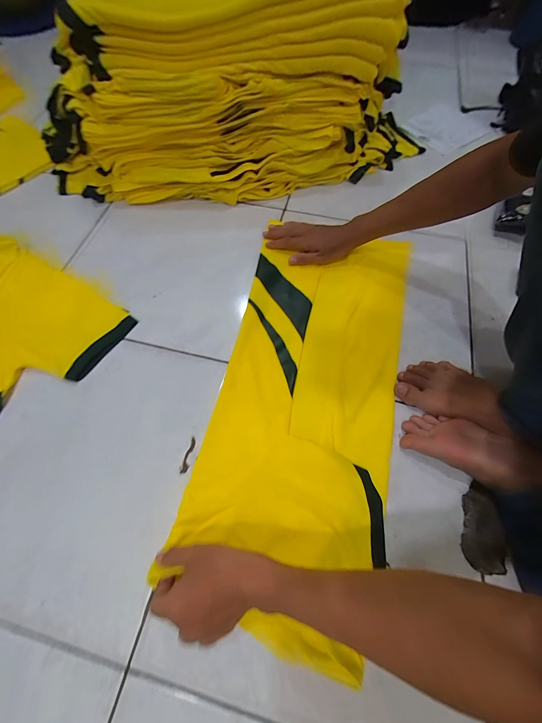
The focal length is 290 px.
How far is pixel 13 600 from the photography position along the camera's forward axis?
356 mm

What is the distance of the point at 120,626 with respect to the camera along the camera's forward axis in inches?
13.73

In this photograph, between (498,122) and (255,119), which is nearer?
(255,119)

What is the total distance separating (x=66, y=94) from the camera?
512mm

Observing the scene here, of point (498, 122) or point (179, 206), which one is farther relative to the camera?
point (498, 122)

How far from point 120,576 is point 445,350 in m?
0.593

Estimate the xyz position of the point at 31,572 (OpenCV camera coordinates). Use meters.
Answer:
(-0.309, 0.273, 0.370)

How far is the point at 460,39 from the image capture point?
0.887 meters

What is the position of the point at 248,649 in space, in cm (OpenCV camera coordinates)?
(-2.7, 34.9, 34.7)

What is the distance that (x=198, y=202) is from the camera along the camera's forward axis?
25.93 inches

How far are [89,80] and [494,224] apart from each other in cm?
83.2

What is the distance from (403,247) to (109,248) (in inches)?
24.01

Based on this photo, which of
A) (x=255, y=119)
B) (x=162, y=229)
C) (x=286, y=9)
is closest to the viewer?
(x=286, y=9)

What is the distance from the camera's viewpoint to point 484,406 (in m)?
0.411

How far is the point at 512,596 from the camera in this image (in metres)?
0.217

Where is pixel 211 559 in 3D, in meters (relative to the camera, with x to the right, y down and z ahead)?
(-0.063, 0.208, 0.300)

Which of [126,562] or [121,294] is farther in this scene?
[121,294]

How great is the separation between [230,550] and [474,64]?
1.423 metres

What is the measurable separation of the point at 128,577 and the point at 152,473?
0.128m

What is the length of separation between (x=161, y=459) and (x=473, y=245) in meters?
0.729

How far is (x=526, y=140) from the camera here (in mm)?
707

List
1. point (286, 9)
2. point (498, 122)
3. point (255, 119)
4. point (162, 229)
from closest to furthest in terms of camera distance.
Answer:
point (286, 9) → point (255, 119) → point (162, 229) → point (498, 122)

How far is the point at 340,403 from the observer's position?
462 mm
